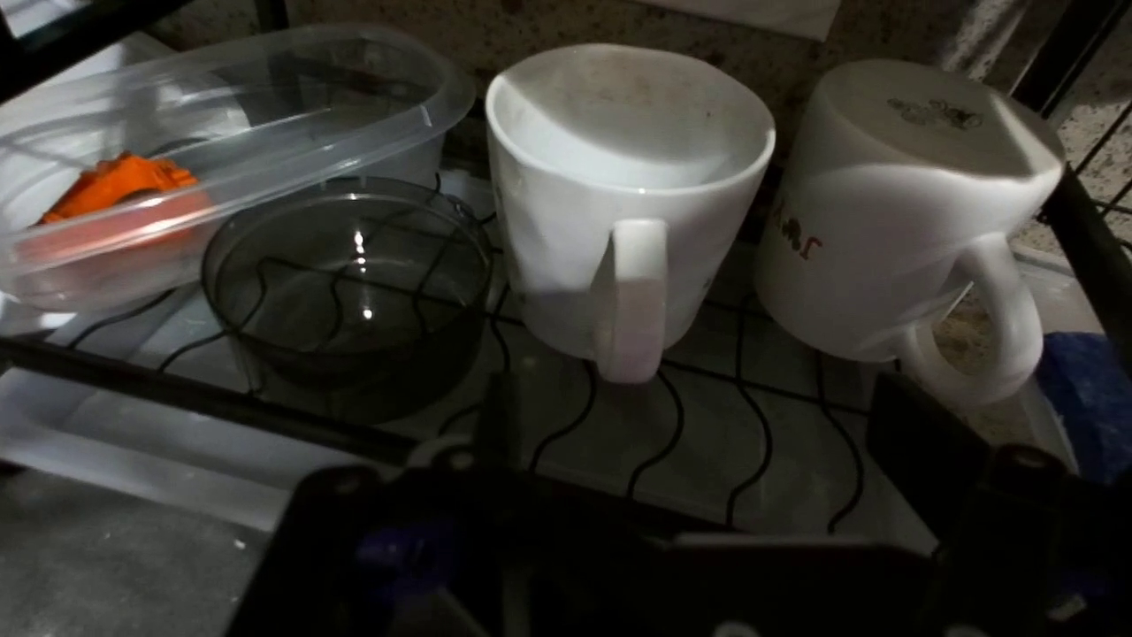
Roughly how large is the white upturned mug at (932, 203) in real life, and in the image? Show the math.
Actual size ≈ 12.4 cm
Opposite edges: (879, 361), (974, 83)
Size in the image = sqrt((974 - 879)^2 + (361 - 83)^2) = 294 px
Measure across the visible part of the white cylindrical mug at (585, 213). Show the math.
Actual size ≈ 12.4 cm
Opposite edges: (528, 328), (666, 52)
Size in the image = sqrt((666 - 528)^2 + (328 - 52)^2) = 309 px
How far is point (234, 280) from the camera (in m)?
0.261
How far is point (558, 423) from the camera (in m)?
0.255
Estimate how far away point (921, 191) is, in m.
0.233
